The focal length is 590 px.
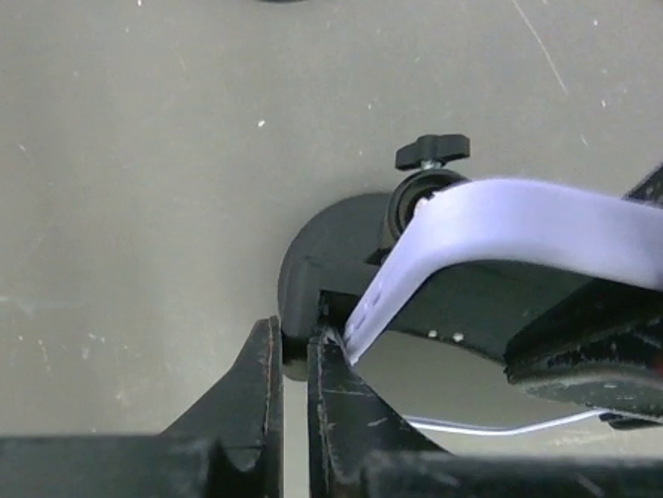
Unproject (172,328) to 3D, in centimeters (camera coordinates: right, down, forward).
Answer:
(-9.1, 4.5, 32.8)

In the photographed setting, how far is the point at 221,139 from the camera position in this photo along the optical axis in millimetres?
339

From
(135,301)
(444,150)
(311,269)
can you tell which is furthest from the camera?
(135,301)

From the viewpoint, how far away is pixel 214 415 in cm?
8.5

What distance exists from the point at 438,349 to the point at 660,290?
55mm

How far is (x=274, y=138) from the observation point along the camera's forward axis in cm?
33.9

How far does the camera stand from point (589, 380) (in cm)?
9.6

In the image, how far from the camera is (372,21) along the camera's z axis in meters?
0.347

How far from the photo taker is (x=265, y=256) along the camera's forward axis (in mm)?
332

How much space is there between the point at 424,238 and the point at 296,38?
292 millimetres

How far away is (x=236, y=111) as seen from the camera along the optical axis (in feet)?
1.117

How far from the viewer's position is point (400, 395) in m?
0.156

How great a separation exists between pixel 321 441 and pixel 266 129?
0.931ft

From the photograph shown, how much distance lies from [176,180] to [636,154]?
0.263 meters

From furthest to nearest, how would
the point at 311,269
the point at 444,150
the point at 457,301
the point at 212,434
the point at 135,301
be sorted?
the point at 135,301, the point at 444,150, the point at 311,269, the point at 457,301, the point at 212,434

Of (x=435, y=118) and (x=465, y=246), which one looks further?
(x=435, y=118)

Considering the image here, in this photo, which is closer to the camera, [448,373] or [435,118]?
[448,373]

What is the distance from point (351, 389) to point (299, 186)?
0.248 m

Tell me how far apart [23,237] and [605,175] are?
13.30 inches

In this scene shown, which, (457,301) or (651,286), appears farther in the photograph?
(457,301)

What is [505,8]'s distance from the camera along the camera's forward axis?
1.141ft

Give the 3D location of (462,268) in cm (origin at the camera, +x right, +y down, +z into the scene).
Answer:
(1.8, 0.3, 8.3)

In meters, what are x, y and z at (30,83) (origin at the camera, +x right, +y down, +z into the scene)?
(-0.182, -0.100, 0.341)
